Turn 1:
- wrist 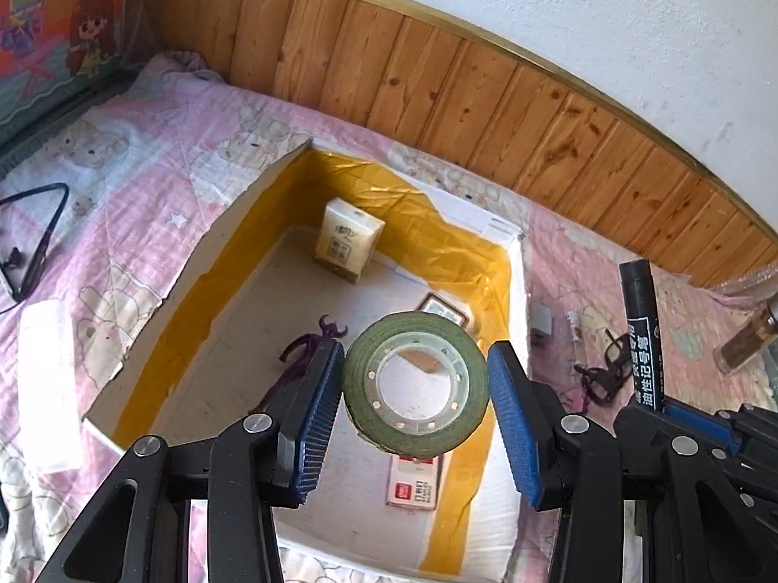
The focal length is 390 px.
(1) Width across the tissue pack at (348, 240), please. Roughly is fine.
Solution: approx. 0.06 meters
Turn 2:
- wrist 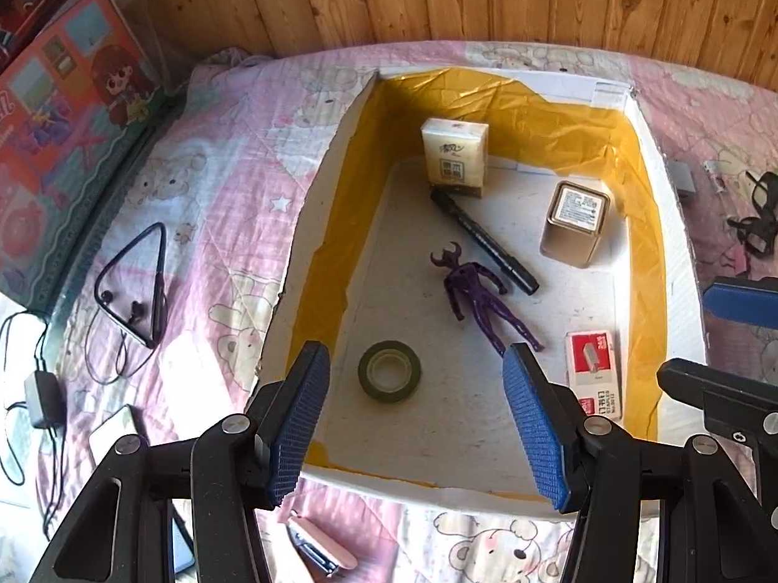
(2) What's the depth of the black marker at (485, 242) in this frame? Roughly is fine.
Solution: approx. 0.32 meters
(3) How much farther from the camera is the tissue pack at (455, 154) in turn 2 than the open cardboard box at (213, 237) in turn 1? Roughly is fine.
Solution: 0.09 meters
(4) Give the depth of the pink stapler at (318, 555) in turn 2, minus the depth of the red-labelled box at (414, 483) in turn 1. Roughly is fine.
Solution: -0.06 meters
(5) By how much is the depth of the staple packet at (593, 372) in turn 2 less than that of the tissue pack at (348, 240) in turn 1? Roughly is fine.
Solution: 0.11 meters
